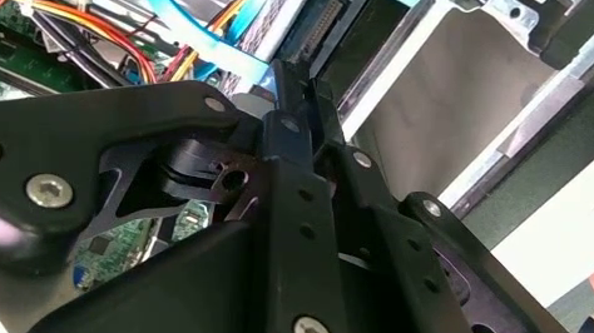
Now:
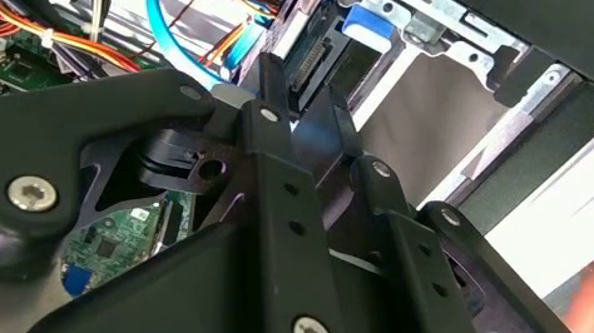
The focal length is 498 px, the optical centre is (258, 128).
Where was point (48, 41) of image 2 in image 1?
[27, 9]
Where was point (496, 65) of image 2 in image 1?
[542, 21]
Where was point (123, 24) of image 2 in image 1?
[115, 1]
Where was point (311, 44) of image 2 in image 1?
[324, 4]
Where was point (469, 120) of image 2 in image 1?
[499, 95]
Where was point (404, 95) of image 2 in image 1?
[420, 75]
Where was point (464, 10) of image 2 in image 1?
out of view
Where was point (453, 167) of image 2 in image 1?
[487, 143]
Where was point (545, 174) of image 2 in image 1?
out of view
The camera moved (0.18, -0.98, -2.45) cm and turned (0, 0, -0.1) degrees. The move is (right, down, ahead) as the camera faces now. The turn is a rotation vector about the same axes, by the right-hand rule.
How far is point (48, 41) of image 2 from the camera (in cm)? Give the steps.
In image 1: (27, 9)
Lens distortion: small
Without the rotation = (27, 9) rotated by (0, 0, 0.1) degrees = (27, 9)
Disparity in y = 9 - 41 = -32 px
Pixels from centre = 9 - 128 = -119 px
Depth = (focal length * move down - pixels from centre * move ahead) / disparity = (498 * (-0.98) - (-119) * (-2.45)) / (-32) = (-488.04 - 291.55) / (-32) = -779.59 / (-32) = 24.4 cm
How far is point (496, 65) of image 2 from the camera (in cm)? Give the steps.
In image 1: (542, 21)
Lens distortion: small
Without the rotation = (542, 21) rotated by (0, 0, 0.1) degrees = (542, 21)
Disparity in x = 542 - 496 = 46 px
Pixels from centre = 542 - 258 = 284 px
Depth = (focal length * move right - pixels from centre * move ahead) / disparity = (498 * 0.18 - 284 * (-2.45)) / 46 = (89.64 - (-695.8)) / 46 = 785.44 / 46 = 17.1 cm
